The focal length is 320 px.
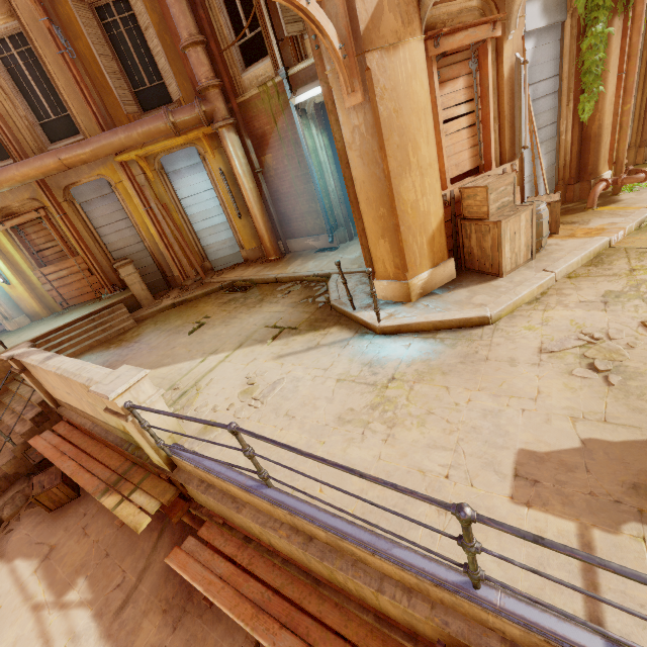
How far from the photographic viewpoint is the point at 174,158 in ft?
33.4

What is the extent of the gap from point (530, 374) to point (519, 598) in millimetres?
2329

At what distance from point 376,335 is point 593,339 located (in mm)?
2839

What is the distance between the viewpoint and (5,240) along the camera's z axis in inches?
408

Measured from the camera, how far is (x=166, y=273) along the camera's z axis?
38.0 feet

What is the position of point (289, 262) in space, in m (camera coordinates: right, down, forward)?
(-1.06, -1.91, 10.10)

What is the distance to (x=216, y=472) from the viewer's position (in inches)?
151

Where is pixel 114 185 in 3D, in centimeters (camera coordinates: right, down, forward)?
(-664, -439, 1029)

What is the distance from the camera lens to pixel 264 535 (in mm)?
3795

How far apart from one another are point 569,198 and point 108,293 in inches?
549

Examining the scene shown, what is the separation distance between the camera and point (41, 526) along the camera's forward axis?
21.1 feet

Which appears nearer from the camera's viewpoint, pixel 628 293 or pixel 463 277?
pixel 628 293

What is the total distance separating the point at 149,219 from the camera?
10.3m

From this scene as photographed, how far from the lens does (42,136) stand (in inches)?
380

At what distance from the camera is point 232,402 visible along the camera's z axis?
5020 mm

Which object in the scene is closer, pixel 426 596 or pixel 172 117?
pixel 426 596

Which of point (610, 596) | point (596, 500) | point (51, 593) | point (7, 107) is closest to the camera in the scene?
point (610, 596)

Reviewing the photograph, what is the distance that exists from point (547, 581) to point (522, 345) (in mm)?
2720

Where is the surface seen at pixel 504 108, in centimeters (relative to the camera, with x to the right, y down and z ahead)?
(325, -385, 579)

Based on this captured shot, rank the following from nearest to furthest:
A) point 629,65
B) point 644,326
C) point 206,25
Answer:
point 644,326 → point 629,65 → point 206,25

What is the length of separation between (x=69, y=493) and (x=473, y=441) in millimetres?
8002

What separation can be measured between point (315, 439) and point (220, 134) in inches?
351

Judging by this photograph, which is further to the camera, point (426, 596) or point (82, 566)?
point (82, 566)
